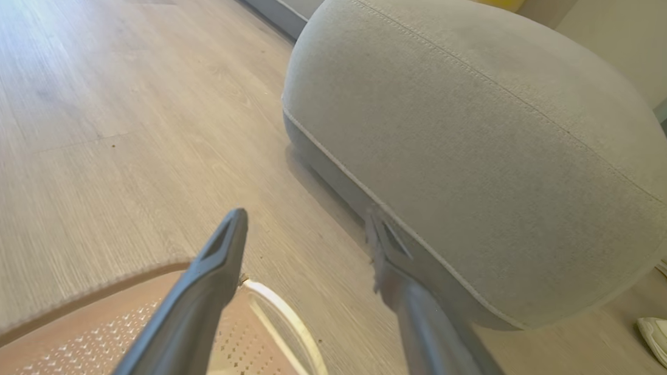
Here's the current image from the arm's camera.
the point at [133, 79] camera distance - 64.9 cm
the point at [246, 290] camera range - 28.0 cm
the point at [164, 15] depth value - 91.4 cm
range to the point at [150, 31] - 81.8 cm
